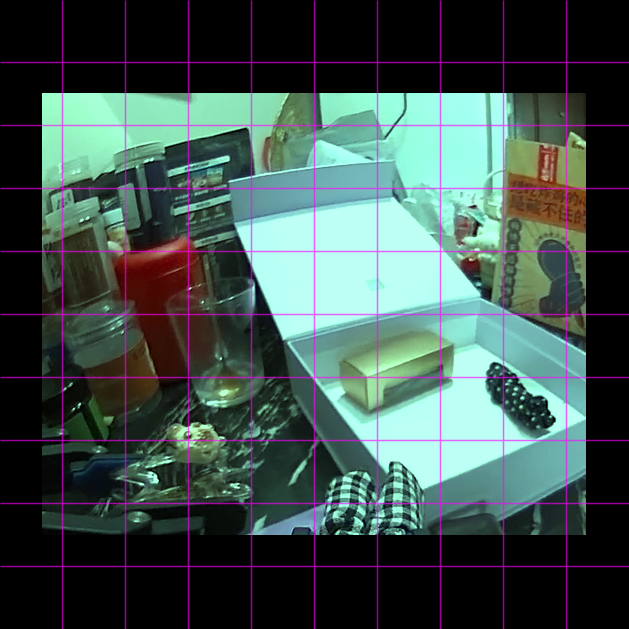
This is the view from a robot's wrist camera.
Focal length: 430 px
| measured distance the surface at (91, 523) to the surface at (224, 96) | 967 millimeters. |
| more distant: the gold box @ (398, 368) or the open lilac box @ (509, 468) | The gold box. |
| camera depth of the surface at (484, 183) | 1060 millimeters. |
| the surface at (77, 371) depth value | 368 millimeters. |
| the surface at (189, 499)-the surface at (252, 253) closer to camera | The surface at (189, 499). |
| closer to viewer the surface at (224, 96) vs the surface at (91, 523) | The surface at (91, 523). |
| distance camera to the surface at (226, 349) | 385 millimeters. |
